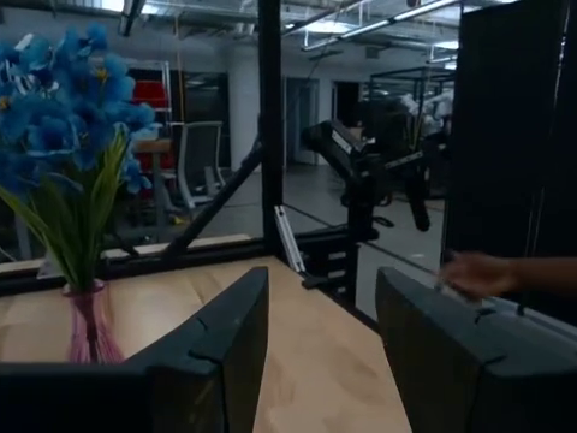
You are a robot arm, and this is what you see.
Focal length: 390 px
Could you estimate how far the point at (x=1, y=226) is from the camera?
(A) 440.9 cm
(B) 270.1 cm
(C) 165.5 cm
B
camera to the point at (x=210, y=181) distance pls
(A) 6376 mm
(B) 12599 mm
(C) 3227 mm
C
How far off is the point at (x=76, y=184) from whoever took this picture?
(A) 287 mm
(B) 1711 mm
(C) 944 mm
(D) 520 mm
A
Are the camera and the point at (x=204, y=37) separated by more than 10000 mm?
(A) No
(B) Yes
A
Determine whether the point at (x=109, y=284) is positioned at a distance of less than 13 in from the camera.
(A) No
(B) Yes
A
